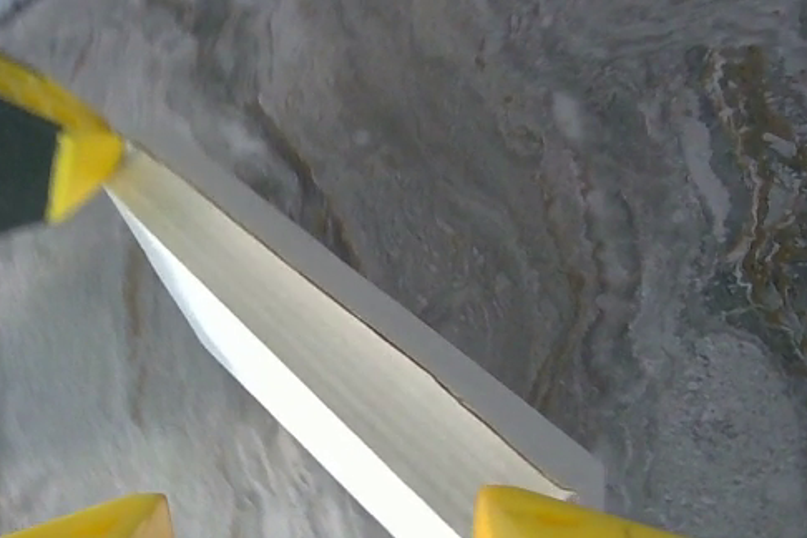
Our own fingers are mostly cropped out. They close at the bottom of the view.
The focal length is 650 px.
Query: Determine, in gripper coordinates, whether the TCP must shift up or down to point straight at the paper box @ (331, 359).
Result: Down
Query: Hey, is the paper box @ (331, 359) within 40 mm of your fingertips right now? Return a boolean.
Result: False
